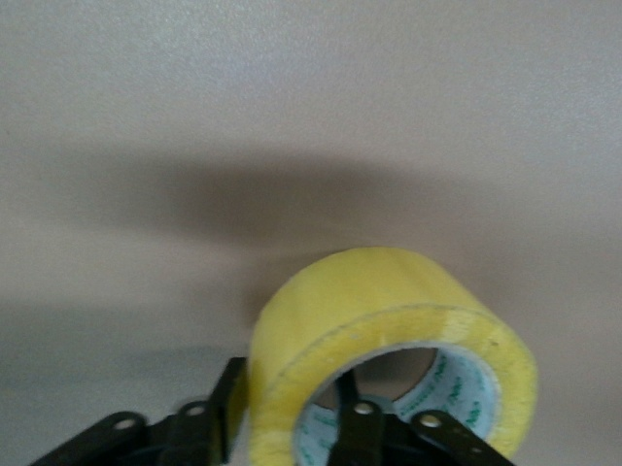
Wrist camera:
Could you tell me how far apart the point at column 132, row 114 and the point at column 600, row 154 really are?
Looks like 17.7 cm.

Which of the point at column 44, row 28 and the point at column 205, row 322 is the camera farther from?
Farther: the point at column 205, row 322

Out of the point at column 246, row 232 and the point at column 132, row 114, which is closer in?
The point at column 132, row 114 is closer.

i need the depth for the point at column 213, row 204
Roughly 13.4 cm.

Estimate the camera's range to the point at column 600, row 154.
About 15.2 cm.

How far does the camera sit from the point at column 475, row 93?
13.4 cm or so.

